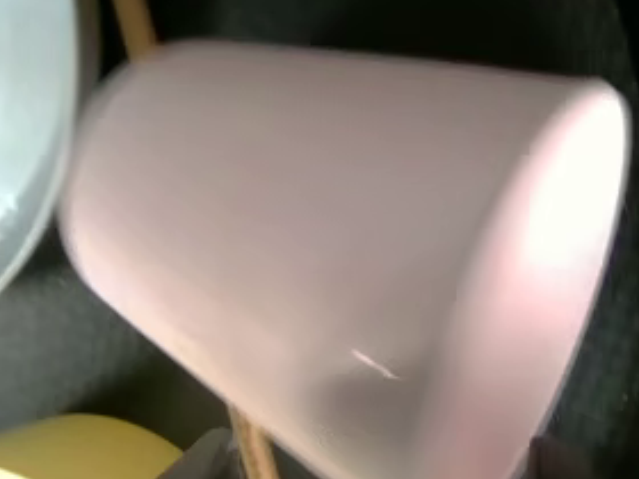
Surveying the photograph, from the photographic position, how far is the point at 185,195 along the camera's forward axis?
119 millimetres

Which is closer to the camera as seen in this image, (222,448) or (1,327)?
(222,448)

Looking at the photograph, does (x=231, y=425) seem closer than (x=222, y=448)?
No

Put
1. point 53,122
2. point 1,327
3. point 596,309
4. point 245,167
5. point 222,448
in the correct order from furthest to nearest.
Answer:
point 1,327, point 53,122, point 596,309, point 245,167, point 222,448

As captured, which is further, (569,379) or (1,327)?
(1,327)

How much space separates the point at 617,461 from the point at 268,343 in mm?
102

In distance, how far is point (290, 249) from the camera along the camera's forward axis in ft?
0.35

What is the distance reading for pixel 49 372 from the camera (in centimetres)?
22.8

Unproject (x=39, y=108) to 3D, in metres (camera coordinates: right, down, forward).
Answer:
(-0.073, -0.035, 0.200)

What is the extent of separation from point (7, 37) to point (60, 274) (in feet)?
0.22

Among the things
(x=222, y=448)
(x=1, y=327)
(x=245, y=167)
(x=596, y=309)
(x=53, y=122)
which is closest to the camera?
(x=222, y=448)

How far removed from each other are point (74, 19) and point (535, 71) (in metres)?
0.11

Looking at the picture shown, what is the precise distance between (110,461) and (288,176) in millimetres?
121

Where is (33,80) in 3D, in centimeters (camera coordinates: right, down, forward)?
(-7.5, -4.2, 19.8)

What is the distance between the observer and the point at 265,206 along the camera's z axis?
11.0cm

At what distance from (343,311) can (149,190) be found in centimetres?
4.3

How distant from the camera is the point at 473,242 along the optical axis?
0.09 meters

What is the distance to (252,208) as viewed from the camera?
0.365ft

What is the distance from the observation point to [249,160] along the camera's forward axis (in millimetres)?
114

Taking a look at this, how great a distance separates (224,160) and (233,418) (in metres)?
0.11

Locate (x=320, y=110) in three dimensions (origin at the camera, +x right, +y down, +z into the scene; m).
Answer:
(0.000, -0.020, 0.113)

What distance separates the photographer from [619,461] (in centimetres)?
16.7

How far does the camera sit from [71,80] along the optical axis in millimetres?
186
